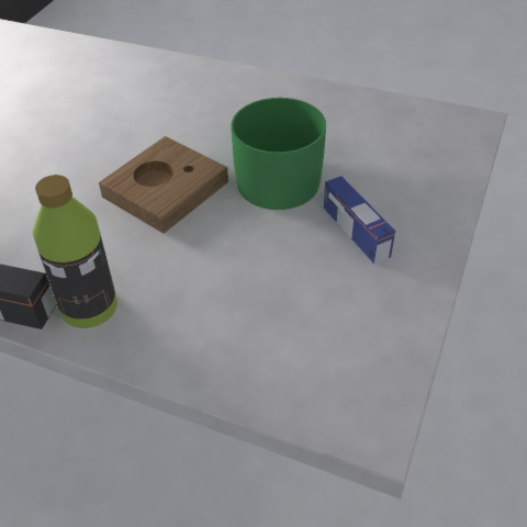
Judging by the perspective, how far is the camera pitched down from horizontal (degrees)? approximately 47°
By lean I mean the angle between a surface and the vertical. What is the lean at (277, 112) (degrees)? approximately 0°
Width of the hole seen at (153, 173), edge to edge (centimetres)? approximately 5 centimetres
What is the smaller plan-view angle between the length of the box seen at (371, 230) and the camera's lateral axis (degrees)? approximately 62°
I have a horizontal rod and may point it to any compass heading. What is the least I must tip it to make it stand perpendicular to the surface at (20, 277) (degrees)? approximately 90°
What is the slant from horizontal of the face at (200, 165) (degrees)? approximately 0°
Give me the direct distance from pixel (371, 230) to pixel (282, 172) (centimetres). approximately 12 centimetres
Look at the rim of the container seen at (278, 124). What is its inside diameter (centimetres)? approximately 10 centimetres
